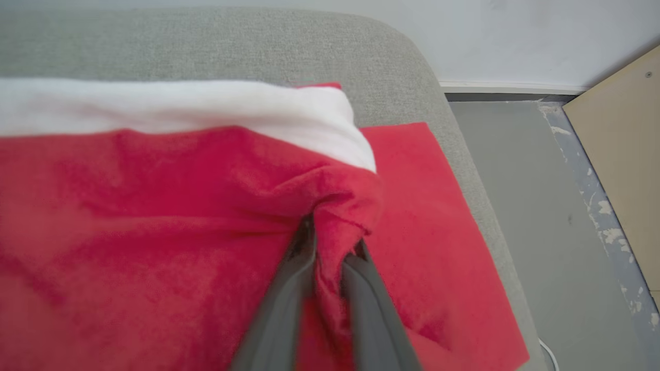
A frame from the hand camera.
pixel (209, 46) range from camera (inches): 7.3
line length pixel (347, 26) to pixel (328, 73) (inches): 2.7
pixel (413, 105) vs pixel (347, 26) nearer: pixel (413, 105)
pixel (252, 34) range from camera (inches): 7.8
Distance (pixel (413, 105), pixel (209, 46)) (inches): 6.1
pixel (426, 120) range from camera (inches): 7.2
depth at pixel (328, 73) (inches): 7.3
